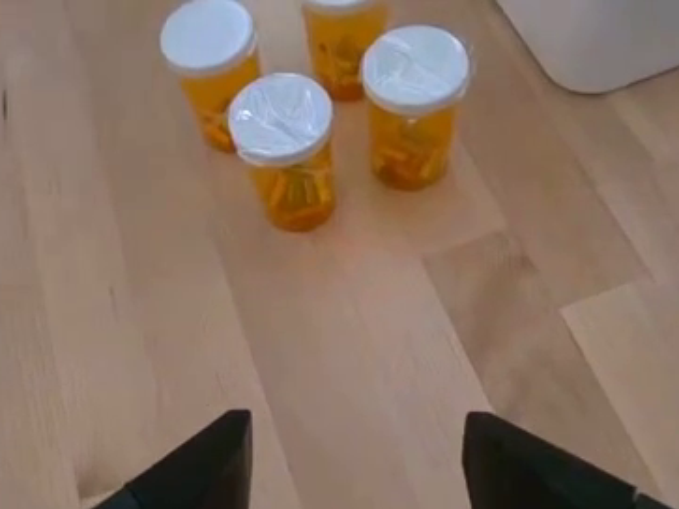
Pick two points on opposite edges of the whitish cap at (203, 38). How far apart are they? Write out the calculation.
Real size ≈ 4.5 cm
Endpoints: (161, 38), (255, 38)
Apparent size = 255 − 161 = 94 px
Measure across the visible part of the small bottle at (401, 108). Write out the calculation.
Real size ≈ 3.7 cm
Endpoints: (371, 108), (457, 108)
Apparent size = 457 − 371 = 86 px
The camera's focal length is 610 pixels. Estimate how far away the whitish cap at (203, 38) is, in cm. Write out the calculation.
Distance = focal length × real size / apparent size = 610 × 4.5 / 94 = 29.2 cm
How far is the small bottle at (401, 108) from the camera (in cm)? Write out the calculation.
Distance = focal length × real size / apparent size = 610 × 3.7 / 86 = 26.2 cm
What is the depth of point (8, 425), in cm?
28.4
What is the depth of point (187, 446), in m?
0.088
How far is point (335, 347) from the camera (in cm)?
28.1
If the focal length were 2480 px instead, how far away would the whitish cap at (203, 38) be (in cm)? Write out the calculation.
Distance = focal length × real size / apparent size = 2480 × 4.5 / 94 = 118.7 cm
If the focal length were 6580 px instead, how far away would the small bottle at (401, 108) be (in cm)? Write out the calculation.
Distance = focal length × real size / apparent size = 6580 × 3.7 / 86 = 283.1 cm
